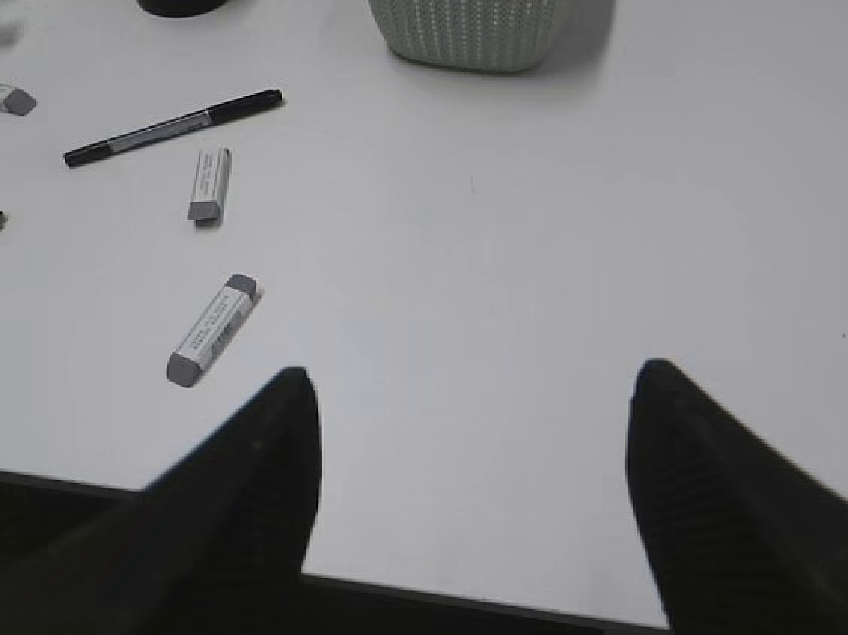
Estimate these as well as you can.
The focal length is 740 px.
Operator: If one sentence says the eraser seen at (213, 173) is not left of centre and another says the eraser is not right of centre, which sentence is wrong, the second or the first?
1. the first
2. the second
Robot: 1
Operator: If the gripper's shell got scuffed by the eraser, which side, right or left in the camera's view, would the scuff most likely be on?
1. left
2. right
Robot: 1
